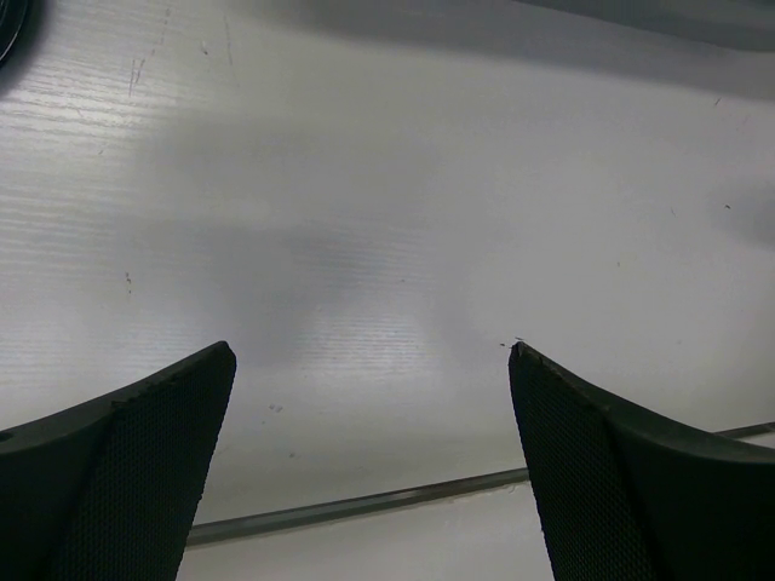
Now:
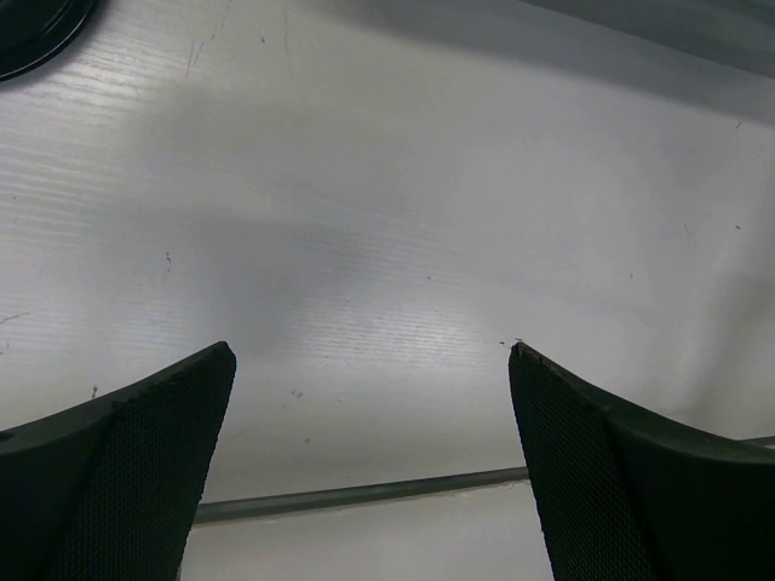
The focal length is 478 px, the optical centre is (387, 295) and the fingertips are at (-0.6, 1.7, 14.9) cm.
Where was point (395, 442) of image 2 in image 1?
[385, 451]
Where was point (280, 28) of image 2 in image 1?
[222, 38]
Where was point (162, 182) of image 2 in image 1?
[116, 203]
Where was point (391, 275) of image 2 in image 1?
[364, 280]
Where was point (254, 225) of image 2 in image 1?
[219, 239]
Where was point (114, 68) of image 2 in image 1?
[54, 91]
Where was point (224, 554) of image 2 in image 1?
[215, 577]
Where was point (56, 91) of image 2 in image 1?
out of view
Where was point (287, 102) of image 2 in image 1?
[239, 113]
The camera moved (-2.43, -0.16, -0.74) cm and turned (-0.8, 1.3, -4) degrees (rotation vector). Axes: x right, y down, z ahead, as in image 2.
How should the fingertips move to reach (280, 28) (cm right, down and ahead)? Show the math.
Match in image 1: (222, 38)
Lens distortion: small
Without the rotation = (222, 38) rotated by (0.8, -1.3, 4) degrees = (227, 16)
Parallax in x = 227 - 280 = -53 px
Pixels from centre = 227 - 387 = -160 px
Depth = (focal length * move right - pixels from centre * move ahead) / parallax = (478 * (-2.43) - (-160) * (-0.74)) / (-53) = (-1161.54 - 118.4) / (-53) = -1279.94 / (-53) = 24.1 cm
Right of the camera ≈ -5.5 cm
Down from the camera ≈ -13.6 cm
Offset = (right, down, depth) - fingertips = (-5.5, -13.6, 24.1) - (-0.6, 1.7, 14.9) = (-4.9, -15.3, 9.2) cm
Between the fingers? no
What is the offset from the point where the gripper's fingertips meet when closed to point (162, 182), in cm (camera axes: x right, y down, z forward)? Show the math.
Match in image 1: (116, 203)
Lens distortion: small
Without the rotation = (116, 203) rotated by (0.8, -1.3, 4) degrees = (108, 175)
Parallax in x = 108 - 162 = -54 px
Pixels from centre = 108 - 387 = -279 px
Depth = (focal length * move right - pixels from centre * move ahead) / parallax = (478 * (-2.43) - (-279) * (-0.74)) / (-54) = (-1161.54 - 206.46) / (-54) = -1368 / (-54) = 25.3 cm
Right of the camera ≈ -12.1 cm
Down from the camera ≈ -6.1 cm
Offset = (right, down, depth) - fingertips = (-12.1, -6.1, 25.3) - (-0.6, 1.7, 14.9) = (-11.5, -7.8, 10.4) cm
Between the fingers? no
